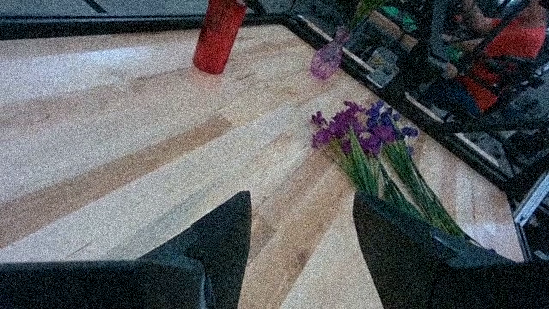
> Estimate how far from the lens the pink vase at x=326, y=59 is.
By my estimate, the pink vase at x=326, y=59 is 23.5 inches from the camera.
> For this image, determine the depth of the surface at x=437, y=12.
By my estimate, the surface at x=437, y=12 is 25.3 inches from the camera.
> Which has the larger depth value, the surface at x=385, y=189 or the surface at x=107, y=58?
Comparing the surface at x=385, y=189 with the surface at x=107, y=58, the object at greater depth is the surface at x=385, y=189.
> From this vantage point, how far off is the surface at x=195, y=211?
Along the camera's viewing axis, the surface at x=195, y=211 is 10.5 inches out.
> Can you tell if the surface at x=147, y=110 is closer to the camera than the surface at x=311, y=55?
yes
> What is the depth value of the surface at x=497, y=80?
In camera coordinates, the surface at x=497, y=80 has a depth of 68.7 inches.
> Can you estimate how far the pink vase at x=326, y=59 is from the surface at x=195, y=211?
Between the surface at x=195, y=211 and the pink vase at x=326, y=59, the distance is 18.1 inches.
